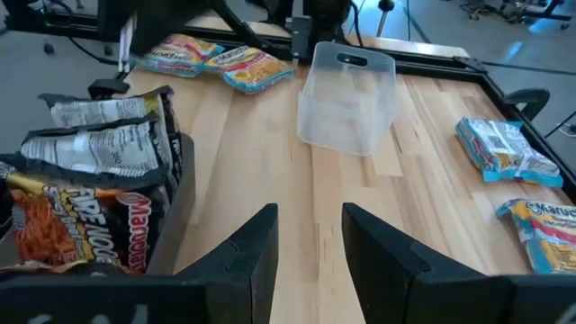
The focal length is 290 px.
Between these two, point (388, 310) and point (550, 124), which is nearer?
point (388, 310)

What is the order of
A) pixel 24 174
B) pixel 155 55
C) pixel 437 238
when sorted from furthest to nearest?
pixel 155 55
pixel 437 238
pixel 24 174

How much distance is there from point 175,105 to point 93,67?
199.8cm

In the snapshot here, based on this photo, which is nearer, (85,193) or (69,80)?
(85,193)

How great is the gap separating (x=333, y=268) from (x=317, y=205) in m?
0.083

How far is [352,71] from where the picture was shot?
588 mm

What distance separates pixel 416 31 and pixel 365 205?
331.5cm

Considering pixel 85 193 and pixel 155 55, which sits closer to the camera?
pixel 85 193

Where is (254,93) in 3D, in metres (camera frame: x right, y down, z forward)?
(-0.056, -0.129, 0.527)

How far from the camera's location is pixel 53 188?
20.1 cm

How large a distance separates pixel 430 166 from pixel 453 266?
1.406 feet

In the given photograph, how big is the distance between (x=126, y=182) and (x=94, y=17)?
59.0cm

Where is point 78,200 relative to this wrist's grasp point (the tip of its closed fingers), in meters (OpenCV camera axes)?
(-0.161, 0.007, 0.101)

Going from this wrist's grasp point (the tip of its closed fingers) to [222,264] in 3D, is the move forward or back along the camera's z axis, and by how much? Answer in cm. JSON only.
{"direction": "back", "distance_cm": 4.8}

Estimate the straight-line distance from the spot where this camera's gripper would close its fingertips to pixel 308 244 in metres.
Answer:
0.238

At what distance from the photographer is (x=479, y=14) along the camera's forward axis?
3.689 meters

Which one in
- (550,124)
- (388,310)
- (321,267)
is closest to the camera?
(388,310)

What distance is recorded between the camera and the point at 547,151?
477 mm

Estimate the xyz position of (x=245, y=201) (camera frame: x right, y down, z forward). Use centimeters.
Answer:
(-5.0, 4.6, 36.5)

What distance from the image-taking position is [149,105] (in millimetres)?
285

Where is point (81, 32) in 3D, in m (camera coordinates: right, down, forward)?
(-0.426, -0.276, 0.602)

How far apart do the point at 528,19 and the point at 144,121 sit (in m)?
5.052

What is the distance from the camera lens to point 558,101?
7.732ft

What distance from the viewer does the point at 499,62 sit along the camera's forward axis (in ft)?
9.058

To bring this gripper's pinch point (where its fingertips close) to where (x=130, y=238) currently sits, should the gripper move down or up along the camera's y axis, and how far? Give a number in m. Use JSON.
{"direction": "down", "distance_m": 0.044}

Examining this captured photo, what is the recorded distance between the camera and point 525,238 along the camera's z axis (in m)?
0.351

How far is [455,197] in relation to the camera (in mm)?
410
